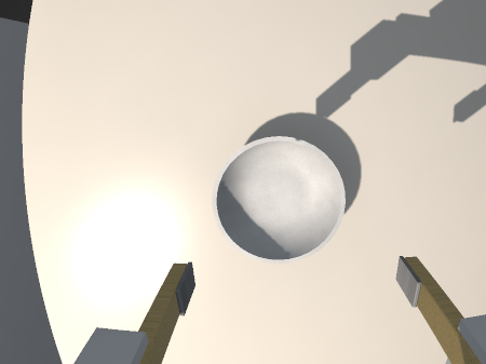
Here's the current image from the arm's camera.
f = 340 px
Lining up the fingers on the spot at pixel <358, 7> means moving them 4.9 centimeters right and 13.5 centimeters up.
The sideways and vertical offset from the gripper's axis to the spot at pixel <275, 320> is 0.9 centimeters left and 11.1 centimeters down.
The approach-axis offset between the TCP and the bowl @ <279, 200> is 10.6 centimeters.
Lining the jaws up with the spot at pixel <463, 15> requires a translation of 13.4 centimeters right and 14.2 centimeters up.
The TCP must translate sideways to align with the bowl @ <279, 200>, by 0.6 centimeters left.
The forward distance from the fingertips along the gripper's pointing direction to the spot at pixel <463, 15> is 11.3 centimeters.
